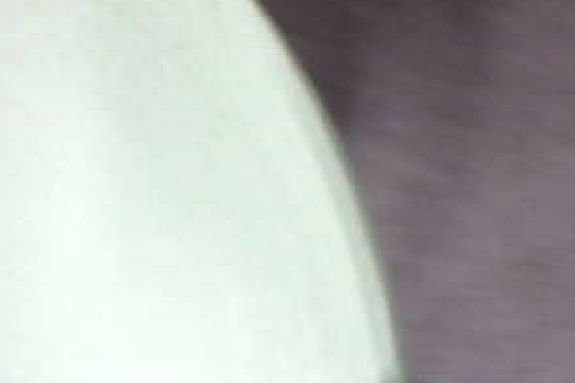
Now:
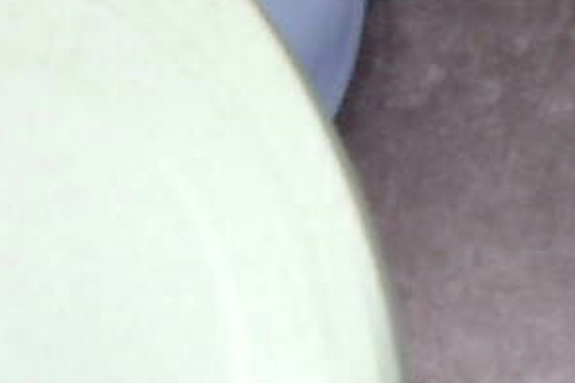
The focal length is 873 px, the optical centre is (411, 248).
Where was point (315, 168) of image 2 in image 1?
moved
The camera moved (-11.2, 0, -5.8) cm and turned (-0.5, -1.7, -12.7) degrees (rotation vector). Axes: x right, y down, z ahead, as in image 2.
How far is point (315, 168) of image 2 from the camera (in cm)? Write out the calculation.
In image 1: it moved, so can't triangulate
Depth by eye ≈ 13.5 cm
